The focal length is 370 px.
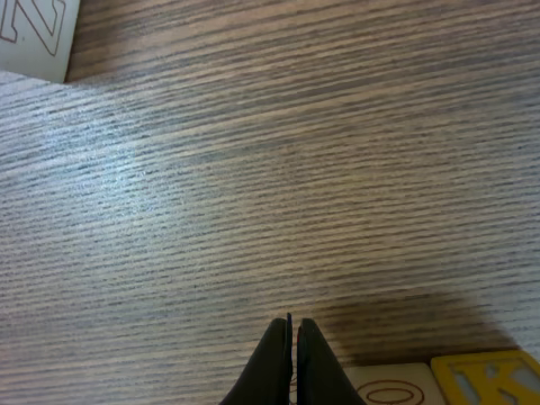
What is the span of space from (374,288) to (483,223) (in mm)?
38

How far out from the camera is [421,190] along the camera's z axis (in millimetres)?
106

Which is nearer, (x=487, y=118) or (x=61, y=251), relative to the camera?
(x=487, y=118)

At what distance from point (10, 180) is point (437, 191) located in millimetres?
137

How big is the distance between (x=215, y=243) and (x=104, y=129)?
50mm

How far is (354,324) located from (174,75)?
96 millimetres

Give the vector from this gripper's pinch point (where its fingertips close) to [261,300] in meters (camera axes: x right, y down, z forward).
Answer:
(-0.009, -0.003, 0.024)

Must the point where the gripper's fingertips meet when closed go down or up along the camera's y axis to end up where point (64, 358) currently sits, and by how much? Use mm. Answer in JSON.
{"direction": "down", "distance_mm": 20}

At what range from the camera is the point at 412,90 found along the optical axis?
102mm

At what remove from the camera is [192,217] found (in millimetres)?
118

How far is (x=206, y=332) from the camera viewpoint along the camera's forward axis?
0.123 meters

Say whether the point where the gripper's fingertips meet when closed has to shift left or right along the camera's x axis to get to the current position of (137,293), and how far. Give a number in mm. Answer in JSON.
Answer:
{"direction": "left", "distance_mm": 50}

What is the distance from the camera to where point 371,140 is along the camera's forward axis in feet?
0.349

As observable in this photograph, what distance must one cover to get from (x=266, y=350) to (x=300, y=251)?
45 mm

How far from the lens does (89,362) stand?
0.131 m

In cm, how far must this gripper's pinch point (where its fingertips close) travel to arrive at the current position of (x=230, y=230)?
3.9

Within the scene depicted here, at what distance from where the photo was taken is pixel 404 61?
102mm

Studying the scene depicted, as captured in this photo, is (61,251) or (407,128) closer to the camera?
(407,128)

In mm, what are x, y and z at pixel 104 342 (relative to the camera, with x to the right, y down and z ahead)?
(-57, 48, 129)

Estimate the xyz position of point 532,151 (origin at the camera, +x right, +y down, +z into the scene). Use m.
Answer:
(0.076, -0.015, 0.100)

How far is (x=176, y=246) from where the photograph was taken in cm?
12.0

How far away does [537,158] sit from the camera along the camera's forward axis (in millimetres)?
100

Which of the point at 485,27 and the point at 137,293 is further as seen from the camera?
the point at 137,293

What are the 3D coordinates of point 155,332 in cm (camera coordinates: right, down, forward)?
(-3.8, 4.4, 12.6)

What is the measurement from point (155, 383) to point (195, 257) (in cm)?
4.8
